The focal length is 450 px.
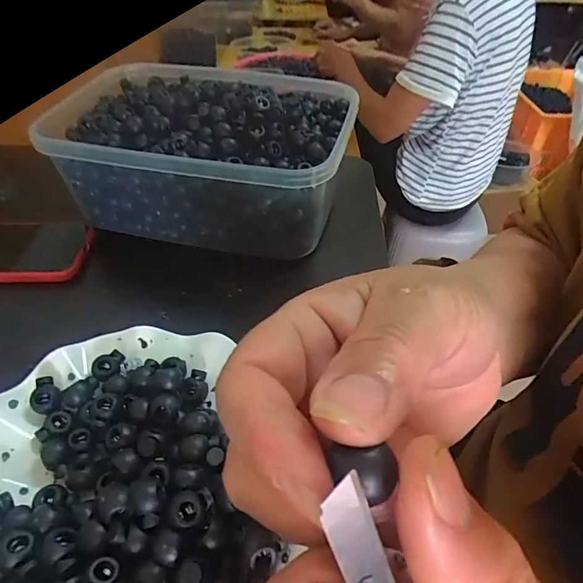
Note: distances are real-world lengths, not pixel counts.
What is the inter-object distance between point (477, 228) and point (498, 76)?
39.5 centimetres

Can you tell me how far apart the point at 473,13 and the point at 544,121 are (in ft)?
3.363

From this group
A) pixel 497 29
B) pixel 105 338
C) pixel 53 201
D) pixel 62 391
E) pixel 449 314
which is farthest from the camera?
pixel 497 29

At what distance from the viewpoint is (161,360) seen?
266 millimetres

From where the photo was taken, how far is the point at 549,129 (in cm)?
159.8

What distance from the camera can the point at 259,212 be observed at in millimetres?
332

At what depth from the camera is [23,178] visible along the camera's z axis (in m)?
0.428

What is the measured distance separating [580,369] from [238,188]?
227 millimetres

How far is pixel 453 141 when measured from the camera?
951 millimetres

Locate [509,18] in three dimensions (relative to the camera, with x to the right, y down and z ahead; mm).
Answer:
(402, -505, 824)

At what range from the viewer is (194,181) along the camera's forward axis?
1.039 ft

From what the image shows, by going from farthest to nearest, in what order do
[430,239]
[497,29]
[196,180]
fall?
[430,239], [497,29], [196,180]

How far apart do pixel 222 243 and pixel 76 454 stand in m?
0.190

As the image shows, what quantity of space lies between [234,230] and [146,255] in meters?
0.093

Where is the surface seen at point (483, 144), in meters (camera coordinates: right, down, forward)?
(0.413, -0.316, 0.962)

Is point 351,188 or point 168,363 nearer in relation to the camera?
point 168,363

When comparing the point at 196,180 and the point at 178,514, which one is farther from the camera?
the point at 196,180

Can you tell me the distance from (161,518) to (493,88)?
0.951 m

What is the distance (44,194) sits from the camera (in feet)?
1.443

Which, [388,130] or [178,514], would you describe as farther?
[388,130]

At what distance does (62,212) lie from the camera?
451mm

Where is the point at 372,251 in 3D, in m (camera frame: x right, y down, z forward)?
(0.102, -0.051, 0.567)

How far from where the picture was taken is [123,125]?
334mm
